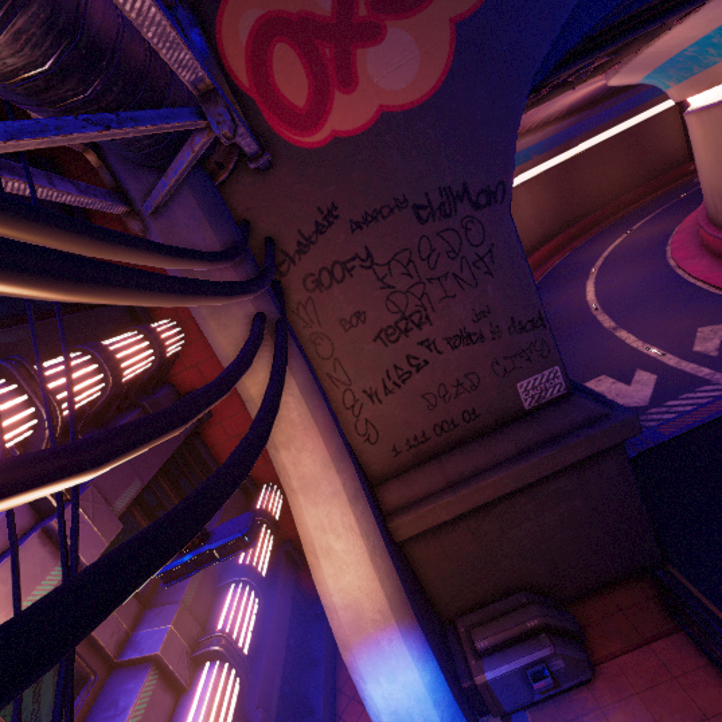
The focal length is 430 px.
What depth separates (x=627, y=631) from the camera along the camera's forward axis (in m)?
8.31

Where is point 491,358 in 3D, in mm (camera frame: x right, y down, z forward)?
(2577, -36, 8440)

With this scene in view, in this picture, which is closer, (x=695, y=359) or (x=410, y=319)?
(x=410, y=319)

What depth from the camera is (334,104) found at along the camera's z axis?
7315 mm

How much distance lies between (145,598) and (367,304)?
6127 mm

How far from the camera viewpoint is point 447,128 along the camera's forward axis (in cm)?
748

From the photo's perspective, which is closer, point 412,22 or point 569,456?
point 412,22

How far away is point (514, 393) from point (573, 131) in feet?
153

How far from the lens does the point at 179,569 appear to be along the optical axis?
2802 millimetres

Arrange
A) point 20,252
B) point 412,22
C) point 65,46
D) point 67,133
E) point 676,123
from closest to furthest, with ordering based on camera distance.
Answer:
point 20,252 < point 65,46 < point 67,133 < point 412,22 < point 676,123

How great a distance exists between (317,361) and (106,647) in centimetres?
528

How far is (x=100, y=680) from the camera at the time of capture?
537 centimetres

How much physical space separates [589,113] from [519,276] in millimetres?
45987

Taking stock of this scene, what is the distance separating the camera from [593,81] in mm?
27805

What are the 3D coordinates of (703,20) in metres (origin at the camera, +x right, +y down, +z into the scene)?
(11.79, -11.64, 15.13)

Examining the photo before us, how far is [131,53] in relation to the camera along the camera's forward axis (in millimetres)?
3627

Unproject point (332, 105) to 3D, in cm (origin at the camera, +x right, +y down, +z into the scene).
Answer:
(-46, -421, 732)

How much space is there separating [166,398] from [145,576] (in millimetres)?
8838

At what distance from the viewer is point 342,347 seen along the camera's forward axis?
8244 mm

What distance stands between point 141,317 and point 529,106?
16631mm

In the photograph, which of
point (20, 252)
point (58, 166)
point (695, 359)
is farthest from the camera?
point (695, 359)

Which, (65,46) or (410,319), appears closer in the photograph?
(65,46)

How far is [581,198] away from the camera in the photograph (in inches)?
1834
